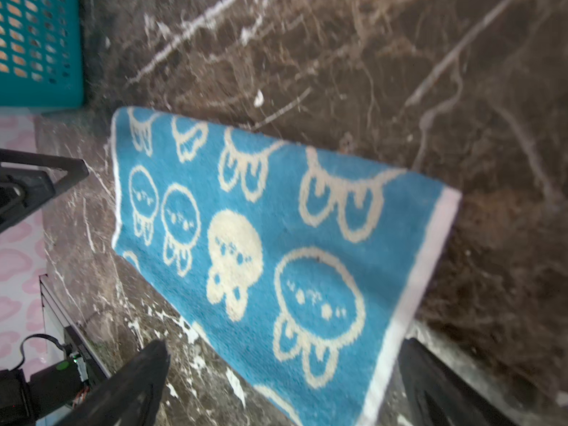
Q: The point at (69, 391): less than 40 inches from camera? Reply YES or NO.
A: YES
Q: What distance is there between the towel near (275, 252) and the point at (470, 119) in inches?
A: 4.1
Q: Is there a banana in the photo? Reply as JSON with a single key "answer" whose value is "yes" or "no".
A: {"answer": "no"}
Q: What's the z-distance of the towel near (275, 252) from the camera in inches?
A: 5.4
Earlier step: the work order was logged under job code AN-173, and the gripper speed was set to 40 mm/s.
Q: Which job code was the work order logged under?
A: AN-173
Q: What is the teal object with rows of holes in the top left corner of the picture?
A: A plastic basket
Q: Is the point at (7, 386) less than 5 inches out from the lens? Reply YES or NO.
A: NO
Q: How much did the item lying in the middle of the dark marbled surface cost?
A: The photo doesn't show its price, so I can't tell.
